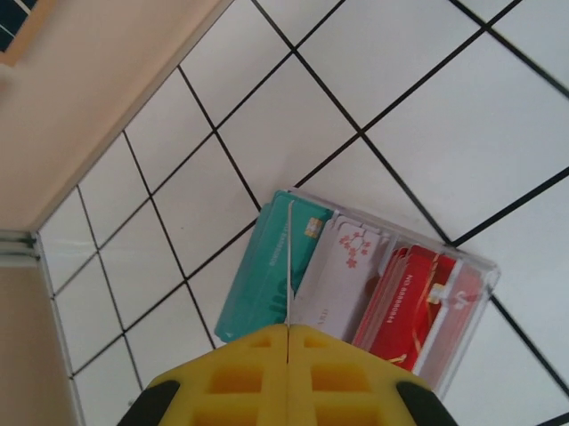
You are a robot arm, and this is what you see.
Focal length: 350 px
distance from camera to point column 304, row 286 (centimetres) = 19.3
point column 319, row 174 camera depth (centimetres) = 26.6
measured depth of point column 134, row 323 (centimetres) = 34.7
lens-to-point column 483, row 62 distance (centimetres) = 21.9
